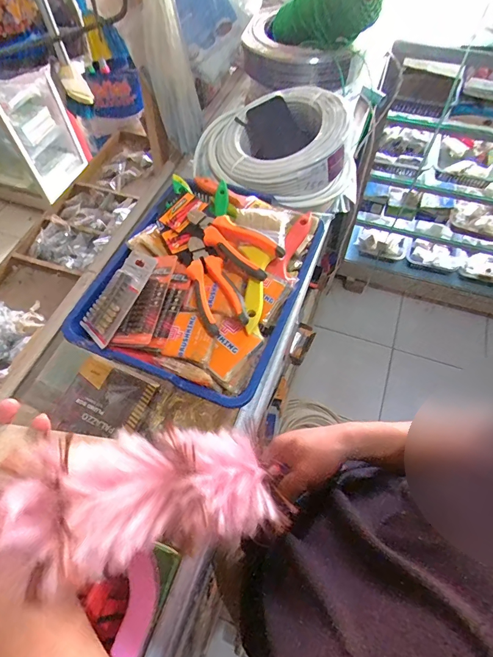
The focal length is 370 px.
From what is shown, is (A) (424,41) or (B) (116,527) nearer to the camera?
(B) (116,527)

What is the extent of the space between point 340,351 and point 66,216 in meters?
1.477

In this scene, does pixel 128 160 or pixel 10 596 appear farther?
pixel 128 160

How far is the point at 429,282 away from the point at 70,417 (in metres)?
1.826

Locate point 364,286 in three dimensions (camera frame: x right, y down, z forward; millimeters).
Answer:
(654, -235, 2036)

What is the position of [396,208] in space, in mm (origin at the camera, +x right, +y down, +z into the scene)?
(679, -543, 1664)

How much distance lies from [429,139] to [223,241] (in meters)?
1.321

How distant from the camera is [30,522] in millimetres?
237

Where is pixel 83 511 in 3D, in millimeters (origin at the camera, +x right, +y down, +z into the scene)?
(-113, 128, 256)

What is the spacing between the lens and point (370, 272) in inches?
78.04

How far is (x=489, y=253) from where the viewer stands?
1688 mm

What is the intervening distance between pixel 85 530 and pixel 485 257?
195.5cm

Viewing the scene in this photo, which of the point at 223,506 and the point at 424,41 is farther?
the point at 424,41

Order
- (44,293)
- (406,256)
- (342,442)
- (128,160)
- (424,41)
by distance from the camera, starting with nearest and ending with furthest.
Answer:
(342,442), (424,41), (44,293), (128,160), (406,256)

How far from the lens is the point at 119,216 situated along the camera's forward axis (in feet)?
3.766

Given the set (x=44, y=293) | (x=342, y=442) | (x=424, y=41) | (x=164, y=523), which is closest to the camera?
(x=164, y=523)

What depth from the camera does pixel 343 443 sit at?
40.4 centimetres

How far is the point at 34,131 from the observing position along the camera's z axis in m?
2.140

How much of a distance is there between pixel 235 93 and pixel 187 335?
835 millimetres

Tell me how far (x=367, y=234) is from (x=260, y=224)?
1.453 m

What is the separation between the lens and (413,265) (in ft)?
6.137

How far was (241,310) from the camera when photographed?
45.1 centimetres

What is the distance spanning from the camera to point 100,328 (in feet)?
1.502
